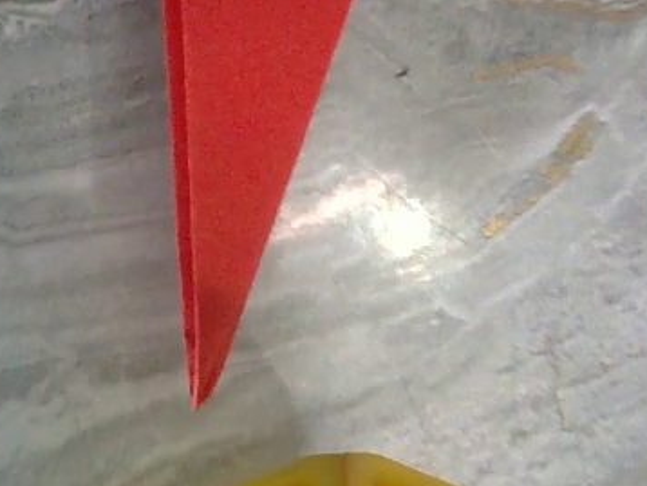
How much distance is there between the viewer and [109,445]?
8.4 cm

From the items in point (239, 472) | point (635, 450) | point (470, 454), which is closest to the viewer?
point (239, 472)

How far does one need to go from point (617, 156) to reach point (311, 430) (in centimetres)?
6.0

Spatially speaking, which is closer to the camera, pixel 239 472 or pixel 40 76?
pixel 40 76

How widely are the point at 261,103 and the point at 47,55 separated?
2.1 centimetres

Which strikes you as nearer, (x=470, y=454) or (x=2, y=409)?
(x=2, y=409)

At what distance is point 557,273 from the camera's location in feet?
0.357

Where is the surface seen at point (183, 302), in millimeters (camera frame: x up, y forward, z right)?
(-7, 81, -16)

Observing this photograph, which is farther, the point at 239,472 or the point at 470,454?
the point at 470,454

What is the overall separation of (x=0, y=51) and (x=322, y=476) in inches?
2.22

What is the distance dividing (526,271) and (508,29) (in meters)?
0.036

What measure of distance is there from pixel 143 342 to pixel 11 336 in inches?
0.55

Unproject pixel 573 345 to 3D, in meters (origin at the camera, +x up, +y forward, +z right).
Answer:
(-0.017, 0.117, 0.041)

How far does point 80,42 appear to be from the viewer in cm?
6.7

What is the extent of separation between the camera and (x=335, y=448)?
0.101 metres

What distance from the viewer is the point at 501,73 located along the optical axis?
0.090 m

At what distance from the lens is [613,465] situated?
13.6cm

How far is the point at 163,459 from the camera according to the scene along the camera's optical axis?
88 mm

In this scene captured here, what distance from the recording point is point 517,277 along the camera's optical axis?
0.344ft

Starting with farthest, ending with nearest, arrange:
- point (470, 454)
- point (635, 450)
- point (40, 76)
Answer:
point (635, 450), point (470, 454), point (40, 76)

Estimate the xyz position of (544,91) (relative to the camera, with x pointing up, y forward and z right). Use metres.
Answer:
(0.020, 0.094, 0.030)

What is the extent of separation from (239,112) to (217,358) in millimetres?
28

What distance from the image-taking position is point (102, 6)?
0.066 metres
